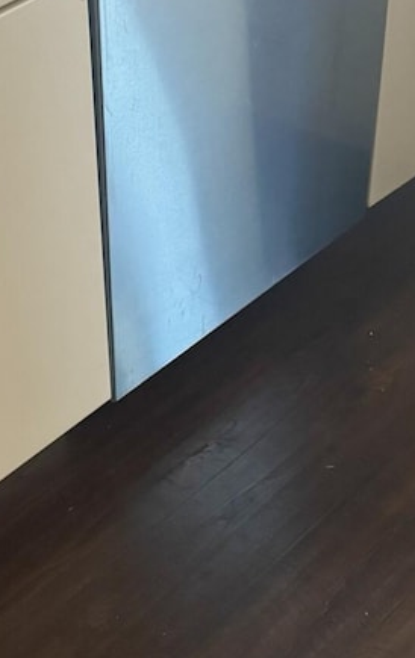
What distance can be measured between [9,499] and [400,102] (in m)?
0.82

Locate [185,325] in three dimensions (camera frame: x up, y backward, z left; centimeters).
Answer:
(0, -181, 3)

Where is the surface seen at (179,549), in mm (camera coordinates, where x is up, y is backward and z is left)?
(-266, -1725, 33)

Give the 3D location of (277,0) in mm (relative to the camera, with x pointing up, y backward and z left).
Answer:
(404, -1684, -86)

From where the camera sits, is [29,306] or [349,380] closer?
[29,306]

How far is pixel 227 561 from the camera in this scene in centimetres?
171

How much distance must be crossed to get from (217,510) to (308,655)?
245 millimetres

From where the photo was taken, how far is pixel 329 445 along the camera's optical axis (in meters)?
1.86

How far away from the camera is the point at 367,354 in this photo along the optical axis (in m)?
2.01

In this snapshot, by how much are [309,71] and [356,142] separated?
207 millimetres

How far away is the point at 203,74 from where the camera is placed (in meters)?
1.62

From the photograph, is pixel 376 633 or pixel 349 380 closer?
pixel 376 633

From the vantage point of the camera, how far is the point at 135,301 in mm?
1702

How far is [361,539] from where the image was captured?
5.67ft

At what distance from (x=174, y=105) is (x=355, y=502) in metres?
0.56

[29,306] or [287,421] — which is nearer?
[29,306]

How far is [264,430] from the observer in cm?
188

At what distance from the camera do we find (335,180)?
77.8 inches

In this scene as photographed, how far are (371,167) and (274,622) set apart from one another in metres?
0.74

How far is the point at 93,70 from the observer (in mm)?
1471

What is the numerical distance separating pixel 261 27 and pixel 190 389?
0.54m
